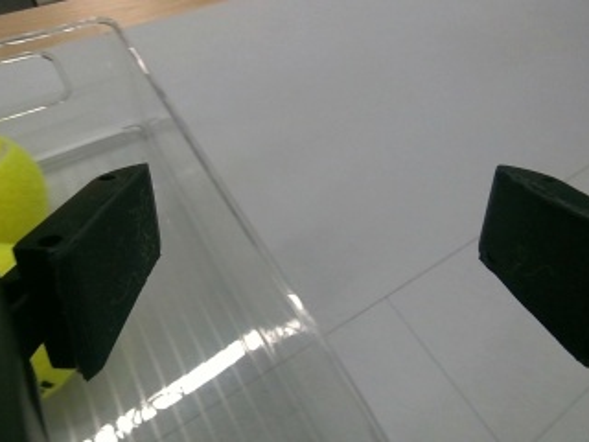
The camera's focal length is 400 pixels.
[request] Would you say the spot at pixel <545, 131> or the spot at pixel <580, 227> is farther from the camera?
[A] the spot at pixel <580, 227> [B] the spot at pixel <545, 131>
[reply] [B] the spot at pixel <545, 131>
[request] Depth check: which is nearer the camera, the spot at pixel <311, 179> or the spot at pixel <510, 369>?
[A] the spot at pixel <510, 369> [B] the spot at pixel <311, 179>
[reply] [A] the spot at pixel <510, 369>
[request] Which is closer: the spot at pixel <13, 192>, the spot at pixel <584, 332>?
[A] the spot at pixel <584, 332> [B] the spot at pixel <13, 192>
[reply] [A] the spot at pixel <584, 332>
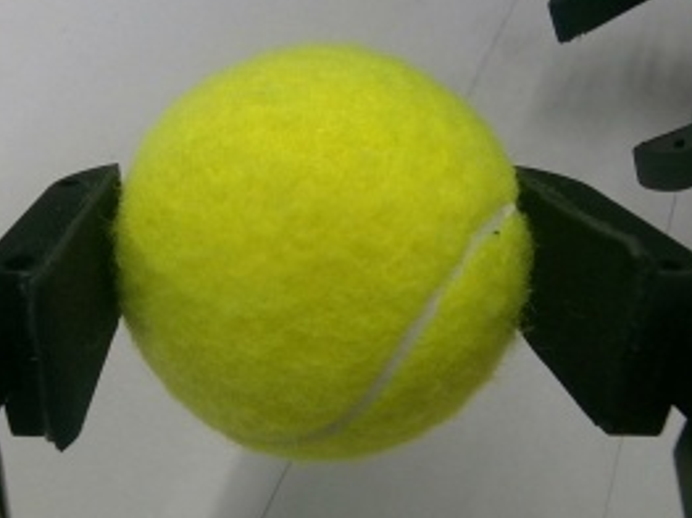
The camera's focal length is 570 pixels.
[request] Would you say the spot at pixel <6, 67> or the spot at pixel <406, 314> is farther from the camera?
[A] the spot at pixel <406, 314> [B] the spot at pixel <6, 67>
[reply] [B] the spot at pixel <6, 67>
[request] Depth check: which is nearer the camera, the spot at pixel <201, 64> or the spot at pixel <261, 440>?
[A] the spot at pixel <201, 64> [B] the spot at pixel <261, 440>
[reply] [B] the spot at pixel <261, 440>
[request] Which is closer: the spot at pixel <432, 203>, the spot at pixel <64, 17>?
[A] the spot at pixel <432, 203> [B] the spot at pixel <64, 17>
[reply] [A] the spot at pixel <432, 203>
